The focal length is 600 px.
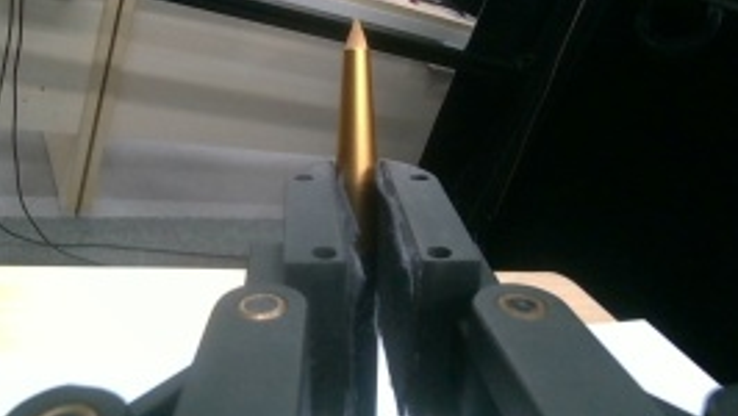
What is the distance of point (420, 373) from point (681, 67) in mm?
1491

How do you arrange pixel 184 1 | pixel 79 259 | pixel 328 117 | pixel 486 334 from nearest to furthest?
pixel 486 334 < pixel 184 1 < pixel 79 259 < pixel 328 117

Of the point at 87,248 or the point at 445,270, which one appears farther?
the point at 87,248

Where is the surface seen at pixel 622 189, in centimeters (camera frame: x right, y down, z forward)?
(58.0, -4.4, 146.4)

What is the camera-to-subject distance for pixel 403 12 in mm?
1688

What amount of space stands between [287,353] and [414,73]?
73.75 inches

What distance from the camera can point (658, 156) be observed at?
1402mm

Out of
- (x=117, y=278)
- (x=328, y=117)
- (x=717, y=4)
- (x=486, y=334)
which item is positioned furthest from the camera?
(x=328, y=117)

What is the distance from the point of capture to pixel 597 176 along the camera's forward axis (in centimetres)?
151.7

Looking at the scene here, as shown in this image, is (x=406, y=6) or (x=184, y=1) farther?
(x=406, y=6)

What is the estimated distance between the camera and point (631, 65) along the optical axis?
1.47 metres

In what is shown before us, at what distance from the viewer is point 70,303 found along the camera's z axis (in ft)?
1.25

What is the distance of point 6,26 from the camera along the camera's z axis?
1145mm

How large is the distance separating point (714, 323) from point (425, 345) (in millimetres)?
1410

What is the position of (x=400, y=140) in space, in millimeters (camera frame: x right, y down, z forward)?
(99, -228, 2018)

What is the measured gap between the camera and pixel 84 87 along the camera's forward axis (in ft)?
4.33

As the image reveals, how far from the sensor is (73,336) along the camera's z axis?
1.185ft

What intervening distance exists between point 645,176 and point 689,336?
35.3 cm

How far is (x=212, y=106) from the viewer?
1557mm

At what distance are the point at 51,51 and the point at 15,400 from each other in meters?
1.16

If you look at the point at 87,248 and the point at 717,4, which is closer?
the point at 717,4

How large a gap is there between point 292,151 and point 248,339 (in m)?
1.76

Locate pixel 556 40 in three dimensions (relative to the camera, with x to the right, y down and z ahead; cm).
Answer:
(43.9, -40.1, 146.8)
